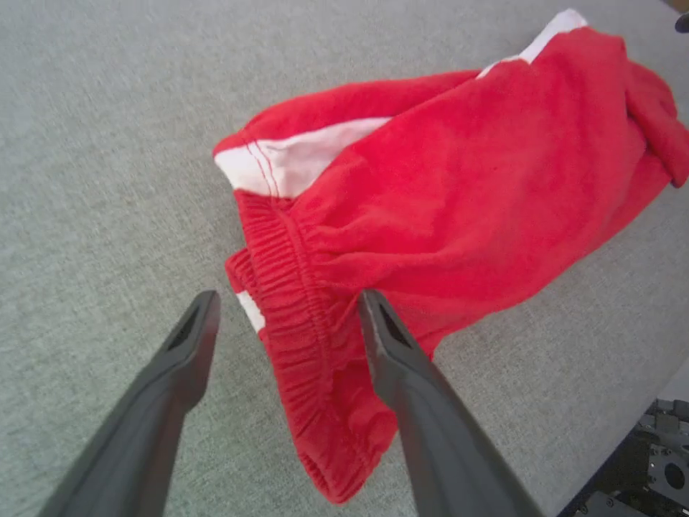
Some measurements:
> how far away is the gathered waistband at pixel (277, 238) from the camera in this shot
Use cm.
Looks like 13.3 centimeters.
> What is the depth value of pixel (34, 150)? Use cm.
That's 14.9 centimeters.
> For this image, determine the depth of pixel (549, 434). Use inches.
Maybe 6.8 inches.
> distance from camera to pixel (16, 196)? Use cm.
Approximately 13.8 centimeters.
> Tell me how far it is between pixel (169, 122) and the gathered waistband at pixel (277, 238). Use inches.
They're about 3.9 inches apart.
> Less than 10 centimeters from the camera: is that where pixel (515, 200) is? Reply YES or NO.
NO
